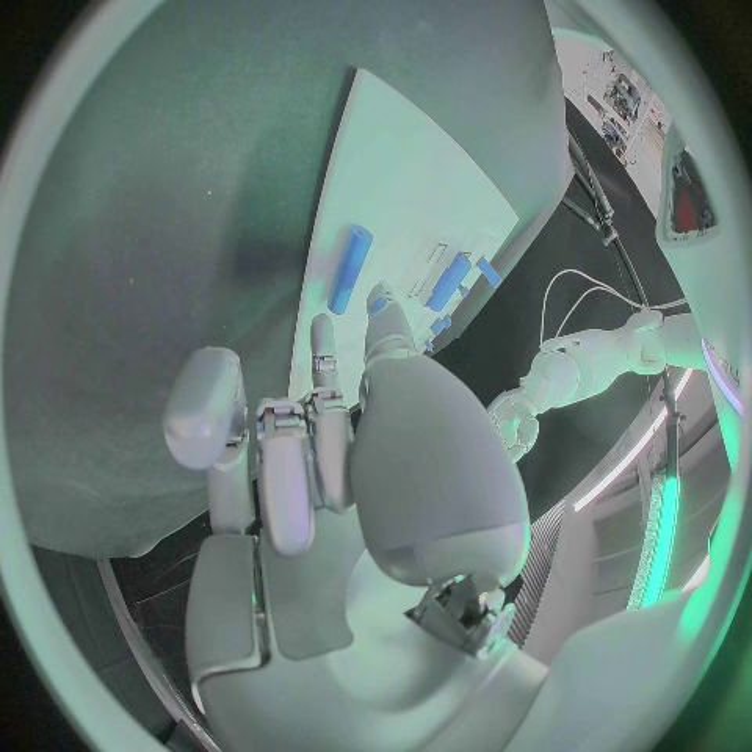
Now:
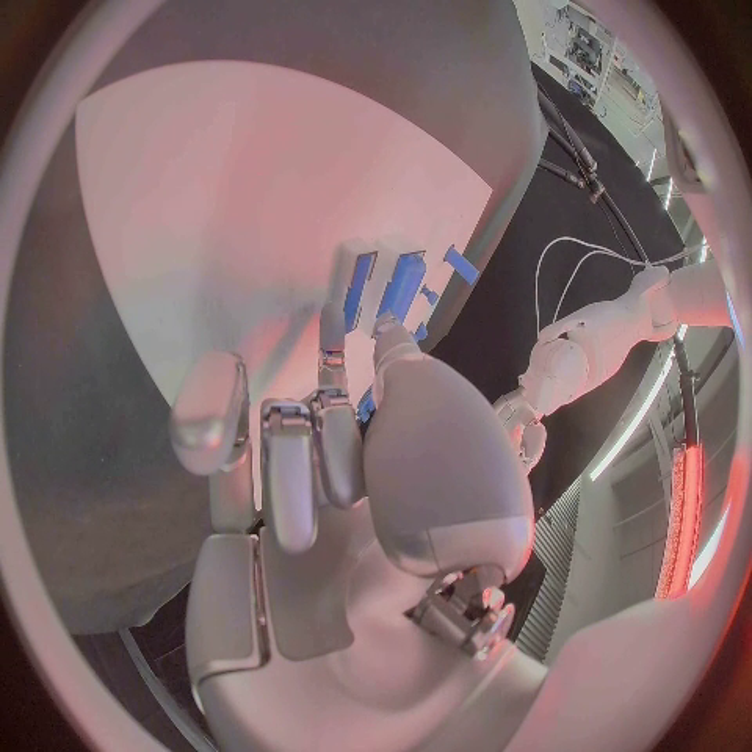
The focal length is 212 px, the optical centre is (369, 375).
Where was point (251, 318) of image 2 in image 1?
[374, 259]
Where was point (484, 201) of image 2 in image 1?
[512, 224]
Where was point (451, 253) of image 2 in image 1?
[482, 260]
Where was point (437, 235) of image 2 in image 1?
[478, 244]
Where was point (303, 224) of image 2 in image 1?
[419, 213]
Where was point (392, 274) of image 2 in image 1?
[450, 263]
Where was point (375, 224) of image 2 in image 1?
[447, 226]
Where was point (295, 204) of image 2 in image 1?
[421, 200]
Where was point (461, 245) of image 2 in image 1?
[489, 255]
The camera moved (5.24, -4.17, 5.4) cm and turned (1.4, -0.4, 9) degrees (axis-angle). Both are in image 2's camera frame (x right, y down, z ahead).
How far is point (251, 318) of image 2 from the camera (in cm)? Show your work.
Same point in image 1: (374, 259)
Lens distortion: too large to triangulate
Estimated depth ≈ 9.3 cm
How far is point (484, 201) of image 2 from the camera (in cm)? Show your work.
Same point in image 1: (512, 224)
Lens distortion: too large to triangulate
Estimated depth ≈ 23.5 cm
